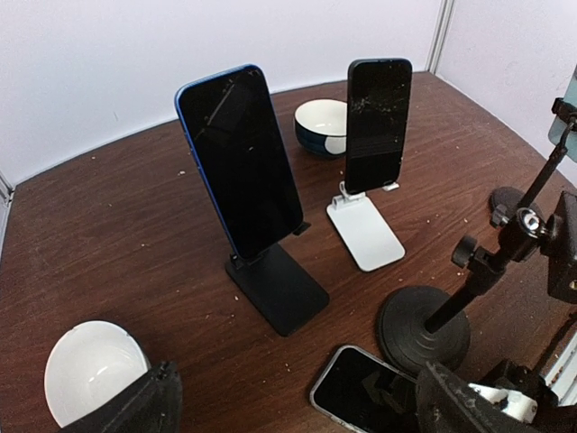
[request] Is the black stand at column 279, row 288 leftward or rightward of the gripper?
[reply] left
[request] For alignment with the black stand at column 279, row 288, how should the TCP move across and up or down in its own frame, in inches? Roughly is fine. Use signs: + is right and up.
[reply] (-1, -4)
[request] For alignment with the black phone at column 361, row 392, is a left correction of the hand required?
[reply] no
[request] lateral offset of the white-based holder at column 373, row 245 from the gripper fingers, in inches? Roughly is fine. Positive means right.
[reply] 4
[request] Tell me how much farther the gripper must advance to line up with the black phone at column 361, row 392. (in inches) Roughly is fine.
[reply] 4
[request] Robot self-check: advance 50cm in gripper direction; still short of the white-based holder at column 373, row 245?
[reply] no
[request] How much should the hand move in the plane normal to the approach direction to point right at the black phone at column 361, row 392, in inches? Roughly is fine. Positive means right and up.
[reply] (2, -7)
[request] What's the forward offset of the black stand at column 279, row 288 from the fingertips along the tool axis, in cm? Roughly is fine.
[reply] 21
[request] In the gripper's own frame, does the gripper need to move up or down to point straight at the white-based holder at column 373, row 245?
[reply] down
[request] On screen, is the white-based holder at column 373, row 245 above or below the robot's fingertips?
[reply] above
